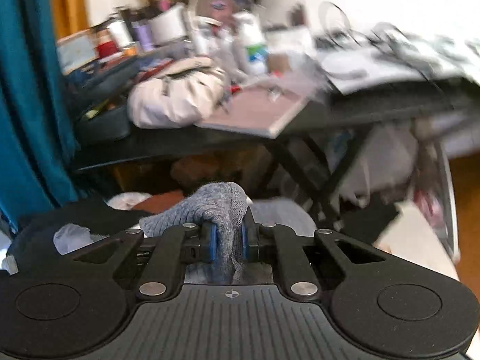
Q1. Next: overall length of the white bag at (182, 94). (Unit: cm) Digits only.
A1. 23.1

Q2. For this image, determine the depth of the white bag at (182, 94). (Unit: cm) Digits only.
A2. 47.2

